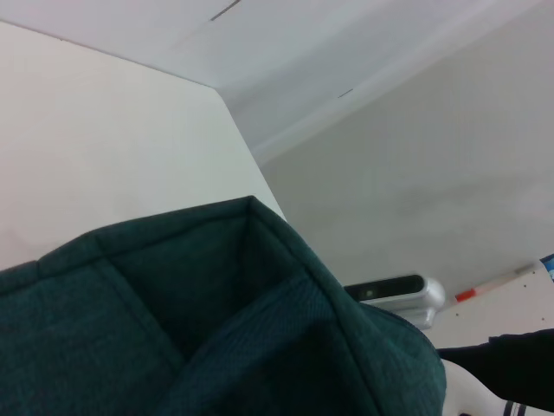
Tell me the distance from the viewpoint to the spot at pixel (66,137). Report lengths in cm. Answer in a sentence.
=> The spot at pixel (66,137) lies at roughly 45.1 cm from the camera.
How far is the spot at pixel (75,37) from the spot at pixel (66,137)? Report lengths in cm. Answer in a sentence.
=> A string stretched from the spot at pixel (75,37) to the spot at pixel (66,137) would measure 13.9 cm.
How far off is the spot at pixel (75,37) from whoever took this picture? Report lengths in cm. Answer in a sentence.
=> The camera is separated from the spot at pixel (75,37) by 53.2 cm.
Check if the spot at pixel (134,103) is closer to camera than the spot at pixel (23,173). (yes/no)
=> No.
